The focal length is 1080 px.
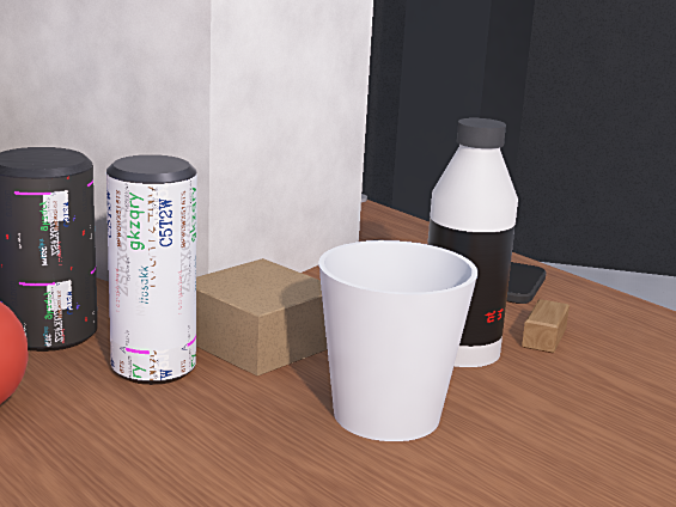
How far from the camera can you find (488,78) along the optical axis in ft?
8.642

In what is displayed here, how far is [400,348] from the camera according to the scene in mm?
585

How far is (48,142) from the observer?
82.7cm

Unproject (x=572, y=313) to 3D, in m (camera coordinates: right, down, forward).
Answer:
(0.176, 0.045, 0.814)

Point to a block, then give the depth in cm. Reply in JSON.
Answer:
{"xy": [546, 325], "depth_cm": 73.7}

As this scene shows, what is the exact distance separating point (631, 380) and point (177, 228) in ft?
1.017

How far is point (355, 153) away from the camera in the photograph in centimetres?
89.9

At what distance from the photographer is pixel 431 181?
281.7 cm

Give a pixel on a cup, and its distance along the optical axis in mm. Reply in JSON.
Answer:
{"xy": [393, 334], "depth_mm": 581}

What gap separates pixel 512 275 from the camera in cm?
86.4

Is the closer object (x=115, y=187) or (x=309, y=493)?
(x=309, y=493)

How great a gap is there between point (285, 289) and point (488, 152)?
15.9 centimetres

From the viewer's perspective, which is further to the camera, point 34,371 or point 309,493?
point 34,371

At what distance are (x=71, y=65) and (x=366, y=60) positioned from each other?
0.236m

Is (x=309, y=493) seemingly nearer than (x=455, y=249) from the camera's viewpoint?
Yes

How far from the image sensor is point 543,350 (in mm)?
743

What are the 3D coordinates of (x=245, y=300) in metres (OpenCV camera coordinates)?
(-0.059, 0.030, 0.692)

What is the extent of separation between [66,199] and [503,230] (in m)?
0.274

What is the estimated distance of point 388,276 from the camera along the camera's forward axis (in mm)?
655
